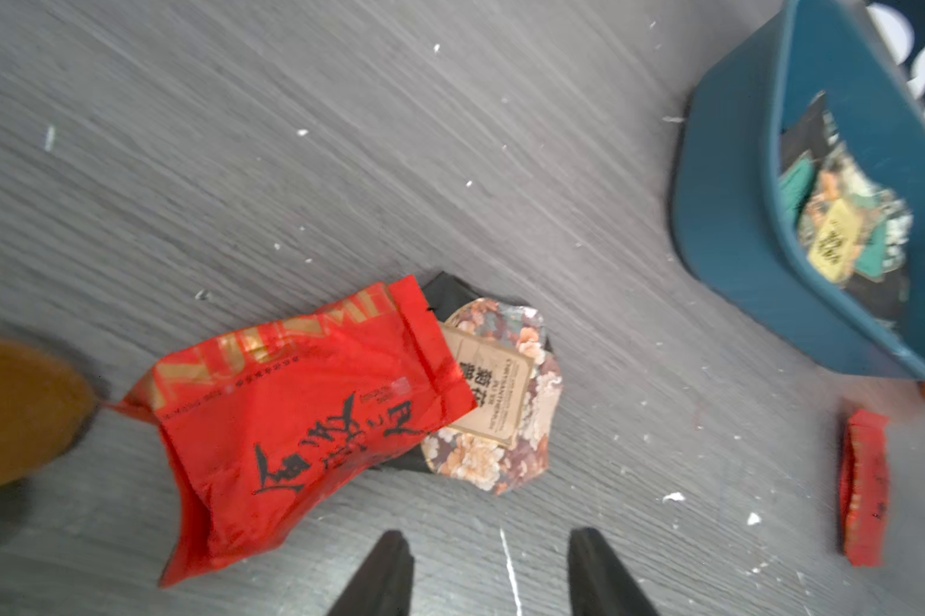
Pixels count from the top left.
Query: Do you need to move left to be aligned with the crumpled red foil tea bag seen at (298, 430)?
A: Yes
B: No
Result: A
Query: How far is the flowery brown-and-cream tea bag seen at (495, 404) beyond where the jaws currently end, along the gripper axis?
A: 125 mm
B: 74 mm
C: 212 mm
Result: B
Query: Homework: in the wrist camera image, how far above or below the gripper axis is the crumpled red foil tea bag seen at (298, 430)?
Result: Up 13 mm.
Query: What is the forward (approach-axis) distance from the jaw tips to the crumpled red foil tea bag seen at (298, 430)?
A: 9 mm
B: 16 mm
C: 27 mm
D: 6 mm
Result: C
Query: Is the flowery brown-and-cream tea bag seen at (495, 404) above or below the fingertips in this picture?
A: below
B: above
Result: B
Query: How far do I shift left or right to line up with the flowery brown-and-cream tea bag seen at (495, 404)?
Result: Right 7 mm.
